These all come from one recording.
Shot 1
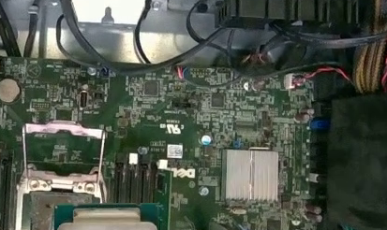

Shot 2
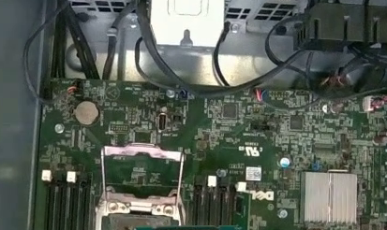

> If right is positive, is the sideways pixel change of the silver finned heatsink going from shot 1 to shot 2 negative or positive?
positive
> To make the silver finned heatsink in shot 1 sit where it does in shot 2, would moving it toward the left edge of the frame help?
no
